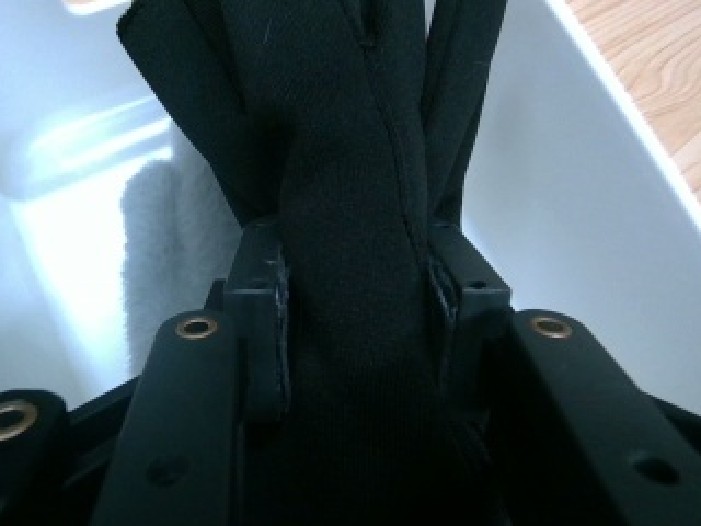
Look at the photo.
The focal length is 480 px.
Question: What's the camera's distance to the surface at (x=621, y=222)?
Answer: Approx. 162 mm

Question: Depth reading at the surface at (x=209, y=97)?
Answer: Approx. 98 mm

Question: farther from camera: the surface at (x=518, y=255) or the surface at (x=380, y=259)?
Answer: The surface at (x=518, y=255)

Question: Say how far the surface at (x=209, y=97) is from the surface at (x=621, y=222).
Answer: Approx. 136 mm

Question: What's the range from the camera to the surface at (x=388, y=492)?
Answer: Approx. 89 mm

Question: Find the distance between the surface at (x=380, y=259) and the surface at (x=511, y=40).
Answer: Approx. 122 mm

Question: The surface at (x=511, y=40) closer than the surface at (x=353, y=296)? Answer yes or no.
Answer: No

